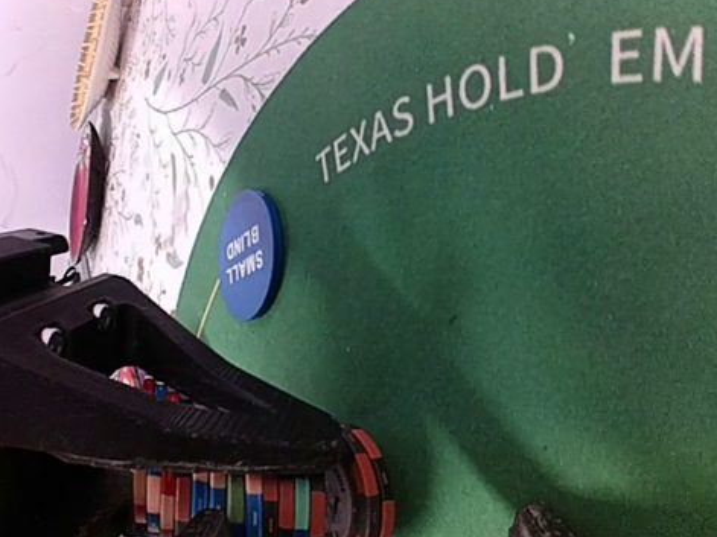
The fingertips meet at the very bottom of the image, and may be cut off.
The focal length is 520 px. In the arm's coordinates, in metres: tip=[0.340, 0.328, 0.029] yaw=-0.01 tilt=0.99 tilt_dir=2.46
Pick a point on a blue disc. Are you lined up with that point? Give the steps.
Blue disc: pixel (250, 251)
Going straight down, the gripper lands at: (454, 504)
Gap right in the picture ≈ -0.091 m
Gap up in the picture ≈ 0.069 m
Picture right, in the arm's axes = (cos(yaw), sin(yaw)) = (cos(-0.01), sin(-0.01)) = (1.000, -0.010)
Picture up, in the arm's axes = (-sin(yaw), cos(yaw)) = (0.010, 1.000)
Move = gap right * picture right + gap up * picture up = -0.091 * (1.000, -0.010) + 0.069 * (0.010, 1.000) = (-0.090, 0.070) m
Goal = tip + move = (0.340, 0.328) + (-0.090, 0.070) = (0.250, 0.398) m
Length of the move = sqrt((-0.090)^2 + 0.070^2) = 0.114 m
Lined up (within 0.02 m)? 0.114 >= 0.02, so no
